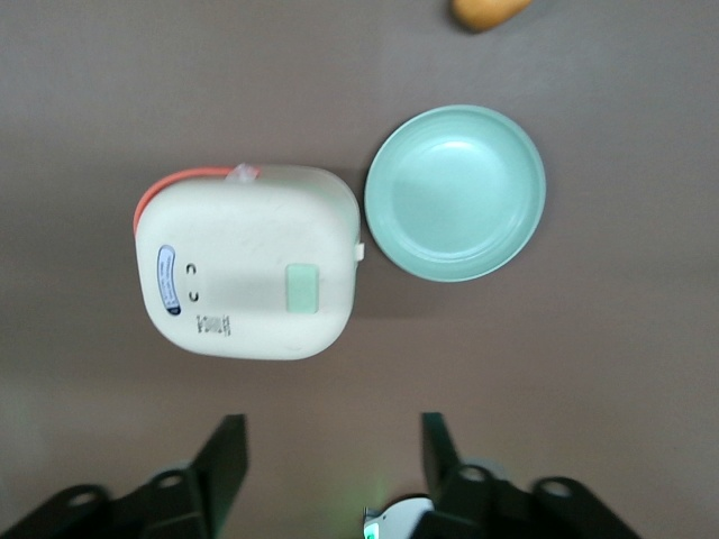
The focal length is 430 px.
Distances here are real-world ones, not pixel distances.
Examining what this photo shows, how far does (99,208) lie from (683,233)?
28.22 inches

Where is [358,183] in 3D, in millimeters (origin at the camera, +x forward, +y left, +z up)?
(513, 7, 103)

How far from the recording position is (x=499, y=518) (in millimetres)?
92

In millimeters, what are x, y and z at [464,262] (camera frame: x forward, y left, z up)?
(523, -121, 10)

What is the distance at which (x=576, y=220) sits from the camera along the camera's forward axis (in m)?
0.511

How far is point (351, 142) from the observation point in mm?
498

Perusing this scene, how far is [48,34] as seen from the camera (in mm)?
481

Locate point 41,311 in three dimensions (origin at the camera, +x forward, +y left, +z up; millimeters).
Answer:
(604, 455, -58)

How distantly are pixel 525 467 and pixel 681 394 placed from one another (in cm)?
23.6

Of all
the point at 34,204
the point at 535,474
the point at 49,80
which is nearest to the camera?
the point at 49,80

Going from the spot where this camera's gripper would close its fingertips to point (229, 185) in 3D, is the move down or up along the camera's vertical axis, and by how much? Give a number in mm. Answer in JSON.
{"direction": "up", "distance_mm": 123}

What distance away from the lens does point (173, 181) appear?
379 millimetres

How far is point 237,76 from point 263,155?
0.292 feet

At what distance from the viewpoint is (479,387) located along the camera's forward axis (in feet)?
1.965

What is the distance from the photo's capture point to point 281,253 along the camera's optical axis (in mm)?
352

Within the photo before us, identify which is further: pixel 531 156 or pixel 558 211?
pixel 558 211

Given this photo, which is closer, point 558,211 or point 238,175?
point 238,175

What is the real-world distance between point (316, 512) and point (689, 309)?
0.619 meters

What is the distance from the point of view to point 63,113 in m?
0.509

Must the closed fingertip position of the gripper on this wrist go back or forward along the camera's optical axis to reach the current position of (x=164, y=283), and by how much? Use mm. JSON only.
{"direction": "forward", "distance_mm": 213}

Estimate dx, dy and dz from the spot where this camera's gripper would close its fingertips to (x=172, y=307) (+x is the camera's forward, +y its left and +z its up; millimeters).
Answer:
(221, 157, 21)

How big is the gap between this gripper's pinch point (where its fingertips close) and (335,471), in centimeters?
57.4

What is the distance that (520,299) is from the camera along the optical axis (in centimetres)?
55.0

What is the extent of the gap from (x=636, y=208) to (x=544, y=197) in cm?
12.1

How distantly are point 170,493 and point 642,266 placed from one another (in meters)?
0.577

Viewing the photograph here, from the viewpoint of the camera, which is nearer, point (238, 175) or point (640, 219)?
point (238, 175)

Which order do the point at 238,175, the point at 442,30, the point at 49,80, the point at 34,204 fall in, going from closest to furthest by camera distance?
the point at 238,175
the point at 442,30
the point at 49,80
the point at 34,204
